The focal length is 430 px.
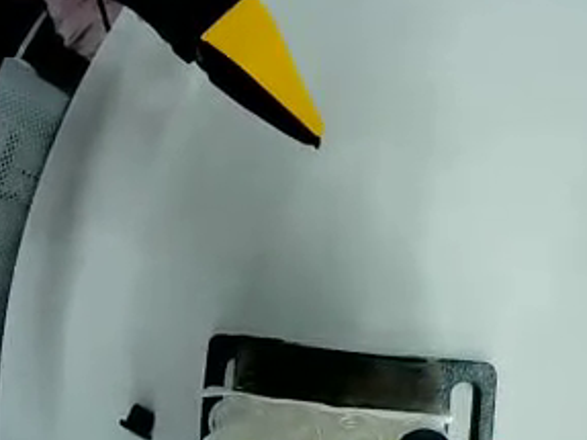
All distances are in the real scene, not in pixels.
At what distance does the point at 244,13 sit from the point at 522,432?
0.20 m

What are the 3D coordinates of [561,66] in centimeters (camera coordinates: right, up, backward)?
(15.9, 10.0, -21.8)

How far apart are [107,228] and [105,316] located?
0.167ft

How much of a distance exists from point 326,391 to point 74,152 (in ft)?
0.77

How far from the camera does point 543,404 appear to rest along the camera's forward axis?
0.16 metres

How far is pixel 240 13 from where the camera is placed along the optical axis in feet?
0.39

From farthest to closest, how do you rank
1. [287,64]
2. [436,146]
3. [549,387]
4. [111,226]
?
[111,226], [436,146], [549,387], [287,64]

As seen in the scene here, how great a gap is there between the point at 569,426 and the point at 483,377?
0.05 metres

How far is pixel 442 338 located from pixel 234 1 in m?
0.16

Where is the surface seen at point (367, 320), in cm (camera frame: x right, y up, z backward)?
(3.3, -4.7, -19.7)

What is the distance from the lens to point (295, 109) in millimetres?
120

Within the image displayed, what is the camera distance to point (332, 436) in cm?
14.0

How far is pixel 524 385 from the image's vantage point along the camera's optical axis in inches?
6.67

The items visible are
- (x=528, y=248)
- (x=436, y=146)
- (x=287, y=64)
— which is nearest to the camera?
(x=287, y=64)

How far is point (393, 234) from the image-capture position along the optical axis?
0.679 ft

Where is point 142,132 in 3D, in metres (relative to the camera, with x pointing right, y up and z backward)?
(-0.100, 0.055, -0.263)

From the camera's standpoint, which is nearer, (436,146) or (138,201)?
(436,146)

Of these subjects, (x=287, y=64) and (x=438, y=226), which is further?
(x=438, y=226)

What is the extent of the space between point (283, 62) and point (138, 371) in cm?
17.6

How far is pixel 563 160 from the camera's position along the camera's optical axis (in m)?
0.20

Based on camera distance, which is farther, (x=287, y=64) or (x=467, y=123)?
(x=467, y=123)

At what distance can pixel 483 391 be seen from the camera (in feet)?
0.55

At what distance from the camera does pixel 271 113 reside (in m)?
0.13
